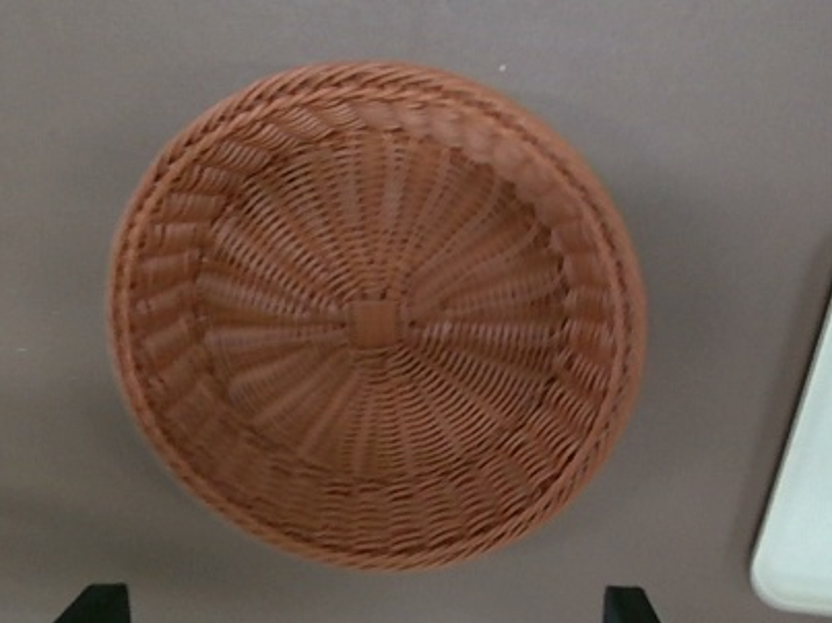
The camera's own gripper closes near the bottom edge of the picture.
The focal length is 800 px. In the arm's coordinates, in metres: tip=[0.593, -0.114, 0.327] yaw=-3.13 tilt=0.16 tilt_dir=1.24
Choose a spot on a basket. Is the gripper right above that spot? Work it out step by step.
Basket: pixel (378, 324)
Spot straight below the gripper: (436, 263)
Error right in the picture ≈ -0.034 m
Error up in the picture ≈ -0.039 m
Picture right, in the arm's axes = (cos(yaw), sin(yaw)) = (cos(-3.13), sin(-3.13)) = (-1.000, -0.012)
Picture up, in the arm's axes = (-sin(yaw), cos(yaw)) = (0.012, -1.000)
Move = error right × picture right + error up × picture up = -0.034 × (-1.000, -0.012) + (-0.039) × (0.012, -1.000) = (0.034, 0.039) m
Target = tip + move = (0.593, -0.114) + (0.034, 0.039) = (0.627, -0.075) m
Length of the move = √(0.034² + 0.039²) = 0.052 m
Lined up (within 0.02 m)? 0.052 ≥ 0.02, so no
